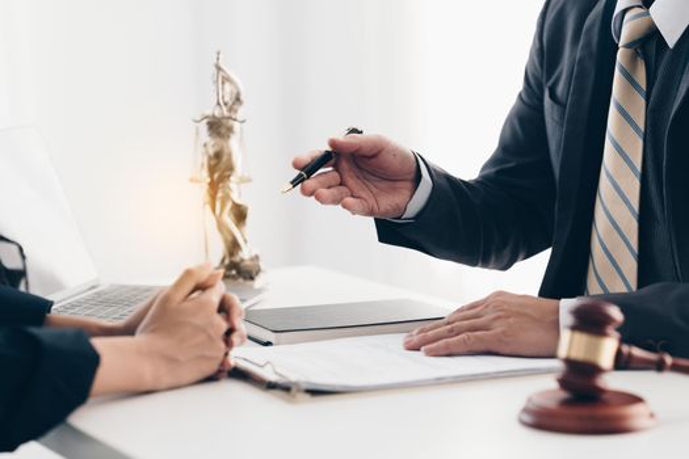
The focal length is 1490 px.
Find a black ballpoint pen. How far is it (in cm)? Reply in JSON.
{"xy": [315, 165], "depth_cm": 158.8}
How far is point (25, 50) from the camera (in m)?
2.714
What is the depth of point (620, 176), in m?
1.667
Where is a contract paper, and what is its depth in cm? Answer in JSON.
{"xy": [370, 365], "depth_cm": 131.9}
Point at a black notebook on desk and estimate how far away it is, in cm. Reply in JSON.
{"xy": [337, 320], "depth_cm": 150.1}
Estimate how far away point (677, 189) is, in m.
1.601
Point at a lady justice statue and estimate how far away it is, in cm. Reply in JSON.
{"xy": [227, 177], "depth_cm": 201.8}
